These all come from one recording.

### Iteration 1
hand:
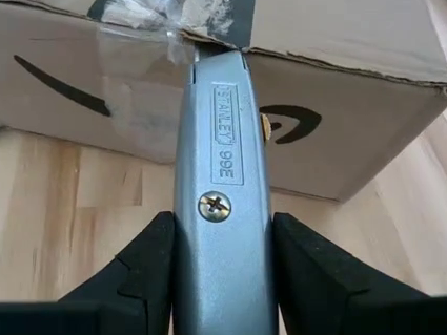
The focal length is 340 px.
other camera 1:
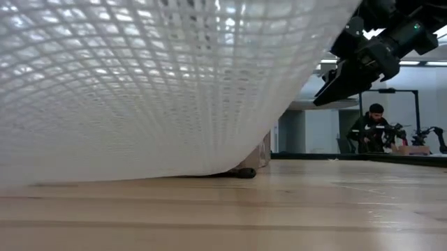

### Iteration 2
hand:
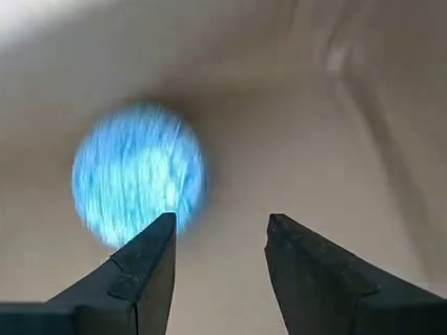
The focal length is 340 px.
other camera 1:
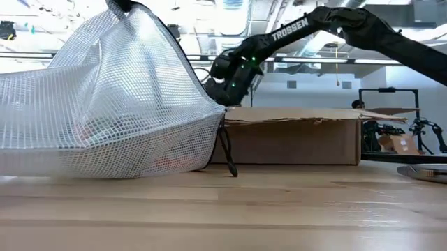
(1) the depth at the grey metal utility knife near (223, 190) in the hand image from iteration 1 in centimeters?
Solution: Around 9.7 cm.
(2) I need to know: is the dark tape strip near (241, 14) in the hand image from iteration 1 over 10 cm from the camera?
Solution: Yep.
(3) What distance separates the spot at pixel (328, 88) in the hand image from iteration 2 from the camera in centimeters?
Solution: Around 18.3 cm.
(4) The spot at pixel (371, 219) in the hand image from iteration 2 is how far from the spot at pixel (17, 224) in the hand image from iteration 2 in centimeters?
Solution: Around 19.5 cm.
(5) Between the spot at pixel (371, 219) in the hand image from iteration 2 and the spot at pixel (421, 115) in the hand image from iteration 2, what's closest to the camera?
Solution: The spot at pixel (421, 115) in the hand image from iteration 2.
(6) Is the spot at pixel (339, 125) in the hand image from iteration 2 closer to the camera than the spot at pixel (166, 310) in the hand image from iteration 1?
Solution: Nope.
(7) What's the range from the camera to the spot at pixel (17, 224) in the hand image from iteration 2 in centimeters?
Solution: Around 19.1 cm.
